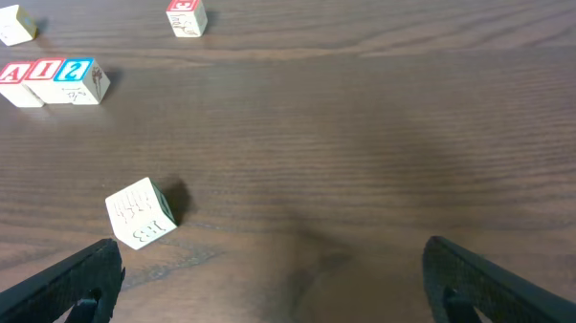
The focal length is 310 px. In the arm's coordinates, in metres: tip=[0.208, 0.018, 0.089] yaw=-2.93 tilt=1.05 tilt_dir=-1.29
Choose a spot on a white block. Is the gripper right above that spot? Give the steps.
White block: at (11, 25)
Where the gripper would land: (288, 312)
Offset right in the picture ≈ -0.298 m
Offset up in the picture ≈ 0.285 m
Picture right, in the arm's axes = (cos(yaw), sin(yaw)) = (cos(-2.93), sin(-2.93)) = (-0.978, -0.210)
Picture up, in the arm's axes = (-sin(yaw), cos(yaw)) = (0.210, -0.978)
Move = offset right · picture right + offset up · picture up = -0.298 · (-0.978, -0.210) + 0.285 · (0.210, -0.978) = (0.351, -0.216) m
Goal = tip + move = (0.208, 0.018) + (0.351, -0.216) = (0.559, -0.198) m
Distance to move = √(0.351² + (-0.216)²) = 0.412 m
Lined up (within 0.02 m)? 0.412 ≥ 0.02, so no
